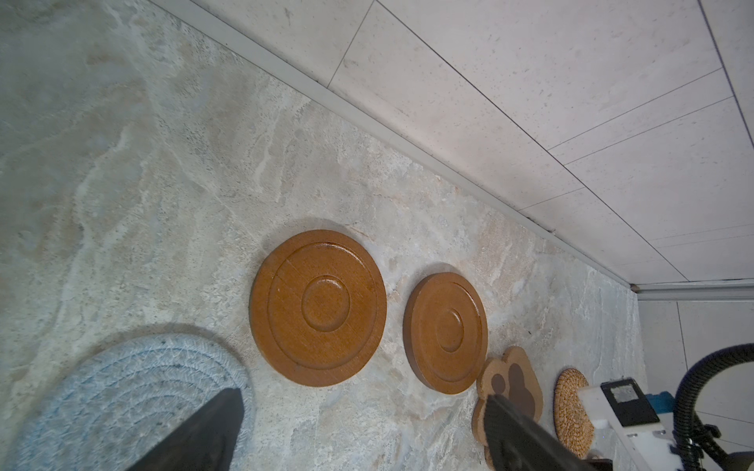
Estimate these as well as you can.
Input: How distant is the paw-shaped coaster at pixel (509, 378) from the gripper fingertips? I need it in cm. Round it. Tell me briefly.
Output: Roughly 29 cm.
Input: gripper axis vs the wooden disc at pixel (318, 306): inside 3 cm? True or false?
Output: False
Input: What's the along-axis gap between the gripper tips and the wooden disc at pixel (318, 306)? I need it in cm. Round it. Tell me briefly.
Output: Close to 10 cm.
Input: Is the tool tip left of the grey-blue coaster at pixel (127, 398)? True or false?
Output: False
Input: Is the pale woven coaster at pixel (574, 429) inside 100 cm of the manipulator's finger tips? True or false?
Output: True
Input: Would the gripper still be short of the grey-blue coaster at pixel (127, 398) after advancing 6 cm in the direction it points? True or false?
Output: False
